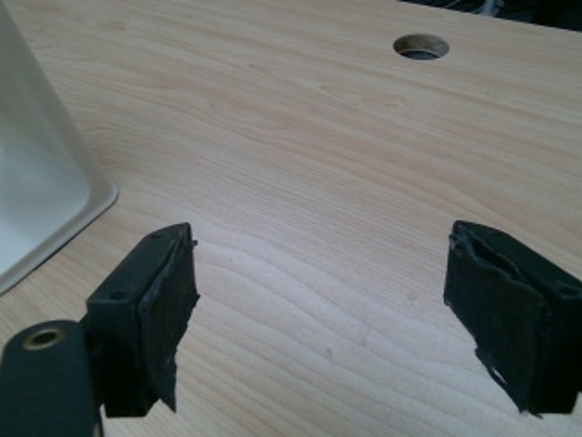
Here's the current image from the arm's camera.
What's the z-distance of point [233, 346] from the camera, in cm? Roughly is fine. 19 cm.
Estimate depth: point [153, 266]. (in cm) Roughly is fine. 8 cm.
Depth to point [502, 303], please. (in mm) 78 mm.
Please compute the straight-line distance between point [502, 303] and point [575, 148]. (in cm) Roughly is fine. 24 cm.
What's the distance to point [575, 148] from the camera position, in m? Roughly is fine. 0.26 m.
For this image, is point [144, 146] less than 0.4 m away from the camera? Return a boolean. True
